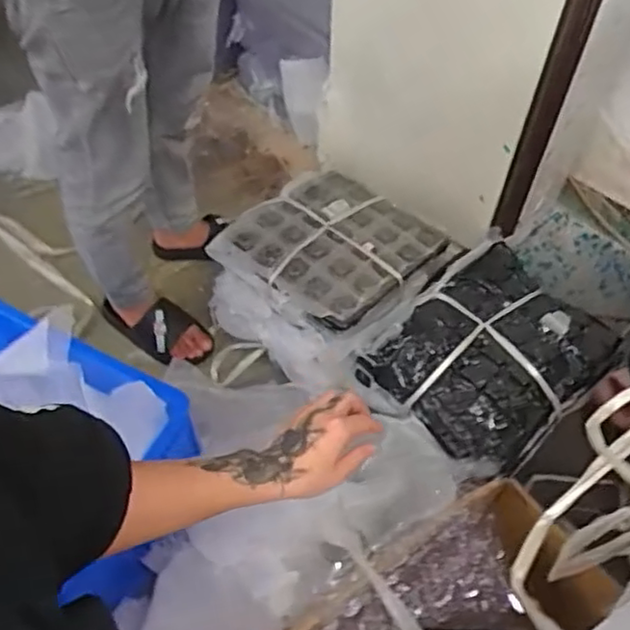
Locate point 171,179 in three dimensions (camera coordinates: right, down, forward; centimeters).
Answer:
(-28.3, -26.8, 129.9)

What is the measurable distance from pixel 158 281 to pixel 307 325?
17.65 inches

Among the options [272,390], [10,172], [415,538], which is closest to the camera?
[415,538]

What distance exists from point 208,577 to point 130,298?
565 mm

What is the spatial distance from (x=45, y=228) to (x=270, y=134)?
1.968ft

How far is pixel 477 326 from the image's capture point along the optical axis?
1072mm

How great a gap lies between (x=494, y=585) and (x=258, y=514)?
362 mm

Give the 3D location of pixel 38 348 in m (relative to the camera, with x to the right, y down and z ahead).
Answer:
(-0.424, 0.051, 1.005)

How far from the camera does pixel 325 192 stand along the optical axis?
1.334 m

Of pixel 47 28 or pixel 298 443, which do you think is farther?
pixel 47 28

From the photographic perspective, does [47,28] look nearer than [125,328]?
Yes

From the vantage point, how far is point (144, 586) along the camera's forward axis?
1038mm

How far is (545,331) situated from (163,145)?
750 millimetres

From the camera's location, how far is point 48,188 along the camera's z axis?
1.627 meters

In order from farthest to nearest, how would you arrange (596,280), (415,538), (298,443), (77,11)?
(596,280)
(415,538)
(77,11)
(298,443)

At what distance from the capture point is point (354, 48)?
48.85 inches

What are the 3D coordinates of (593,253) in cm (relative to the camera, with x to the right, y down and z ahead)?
(61.7, -13.5, 145.0)

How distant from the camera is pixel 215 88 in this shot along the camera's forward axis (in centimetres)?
180.0

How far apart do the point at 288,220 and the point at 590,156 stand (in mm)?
666

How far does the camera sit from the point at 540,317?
1.099m

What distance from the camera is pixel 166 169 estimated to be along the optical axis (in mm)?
1266

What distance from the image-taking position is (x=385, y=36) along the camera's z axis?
1178 millimetres
